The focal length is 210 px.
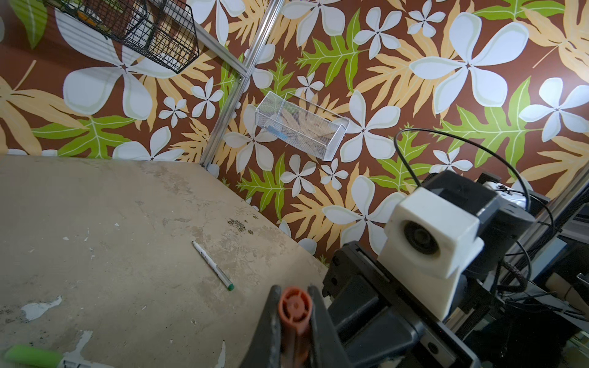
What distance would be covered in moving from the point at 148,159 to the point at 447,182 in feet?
2.587

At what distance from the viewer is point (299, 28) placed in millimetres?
740

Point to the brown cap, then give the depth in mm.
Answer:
[294, 305], 73 mm

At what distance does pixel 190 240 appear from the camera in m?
0.443

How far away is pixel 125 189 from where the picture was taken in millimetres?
472

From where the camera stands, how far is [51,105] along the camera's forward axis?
0.421 meters

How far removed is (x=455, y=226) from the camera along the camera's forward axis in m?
0.093

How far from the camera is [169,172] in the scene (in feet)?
2.109

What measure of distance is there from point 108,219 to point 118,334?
0.212 metres

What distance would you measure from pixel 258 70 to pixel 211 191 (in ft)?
1.556

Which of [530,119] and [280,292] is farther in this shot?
[530,119]

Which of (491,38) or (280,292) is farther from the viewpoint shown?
(491,38)

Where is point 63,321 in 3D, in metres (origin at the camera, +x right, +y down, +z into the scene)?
(-0.260, 0.147, 0.234)

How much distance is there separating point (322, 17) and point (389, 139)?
45.7 centimetres

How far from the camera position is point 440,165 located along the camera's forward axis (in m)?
0.610

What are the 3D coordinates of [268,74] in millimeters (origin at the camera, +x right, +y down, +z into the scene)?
(-93, -383, 790)

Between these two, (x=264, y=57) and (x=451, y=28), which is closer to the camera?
(x=451, y=28)

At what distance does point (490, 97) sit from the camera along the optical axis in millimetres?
562
